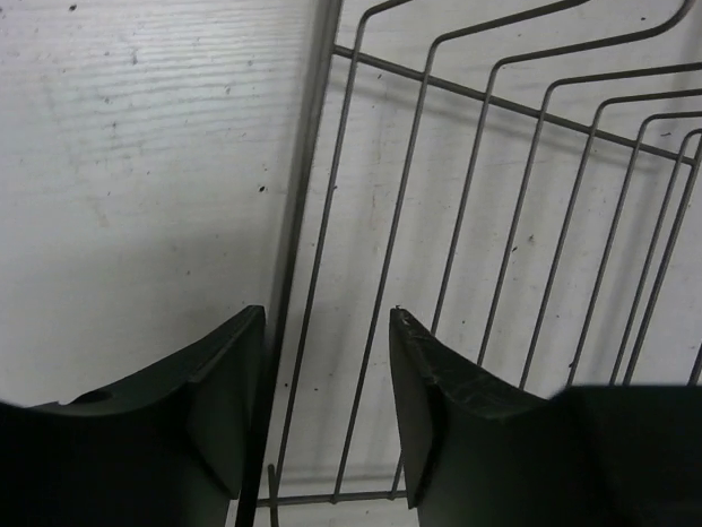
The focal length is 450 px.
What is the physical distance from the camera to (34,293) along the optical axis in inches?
6.63

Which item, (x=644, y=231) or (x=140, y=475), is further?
(x=644, y=231)

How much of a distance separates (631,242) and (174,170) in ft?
0.833

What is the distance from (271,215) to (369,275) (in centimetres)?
5.5

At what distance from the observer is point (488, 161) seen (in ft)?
0.727

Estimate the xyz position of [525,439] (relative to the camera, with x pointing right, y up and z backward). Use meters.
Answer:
(0.018, -0.018, -0.045)

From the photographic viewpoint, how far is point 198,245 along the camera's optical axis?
0.185 meters

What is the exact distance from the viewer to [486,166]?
222 millimetres

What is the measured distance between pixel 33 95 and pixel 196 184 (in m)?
0.063

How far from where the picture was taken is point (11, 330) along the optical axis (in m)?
0.169

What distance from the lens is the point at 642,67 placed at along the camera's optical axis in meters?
0.240

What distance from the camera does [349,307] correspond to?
0.213 meters

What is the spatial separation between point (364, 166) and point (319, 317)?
2.86 inches

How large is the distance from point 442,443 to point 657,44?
270 millimetres

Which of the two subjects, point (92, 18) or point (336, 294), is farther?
point (336, 294)

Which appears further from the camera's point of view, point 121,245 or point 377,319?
point 377,319

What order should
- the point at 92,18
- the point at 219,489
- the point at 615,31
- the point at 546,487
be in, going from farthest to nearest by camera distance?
1. the point at 615,31
2. the point at 92,18
3. the point at 219,489
4. the point at 546,487

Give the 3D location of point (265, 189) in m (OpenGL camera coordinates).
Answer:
(-0.037, 0.032, -0.189)

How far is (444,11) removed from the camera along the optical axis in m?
0.198

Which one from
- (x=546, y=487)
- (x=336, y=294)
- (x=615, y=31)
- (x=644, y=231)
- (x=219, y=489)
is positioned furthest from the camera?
(x=644, y=231)

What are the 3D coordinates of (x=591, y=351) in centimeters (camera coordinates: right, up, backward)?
(14.8, -5.4, -27.3)

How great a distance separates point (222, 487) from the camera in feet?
0.318

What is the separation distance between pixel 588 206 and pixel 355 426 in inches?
6.89
